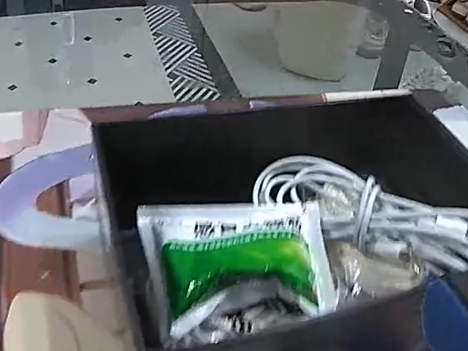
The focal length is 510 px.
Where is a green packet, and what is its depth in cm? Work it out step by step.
Position in the image: (201, 253)
Endpoints: (151, 274), (324, 245)
Size in the image = sqrt((324 - 151)^2 + (274 - 245)^2) = 175 px
Actual size: about 7.5 cm
Depth = focal length * actual size / size in the image = 510 * 7.5 / 175 = 21.9 cm
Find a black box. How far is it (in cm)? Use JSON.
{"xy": [173, 158], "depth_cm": 24.4}
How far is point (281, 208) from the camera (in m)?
0.236
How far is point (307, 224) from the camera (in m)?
0.227
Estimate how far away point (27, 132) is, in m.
0.333
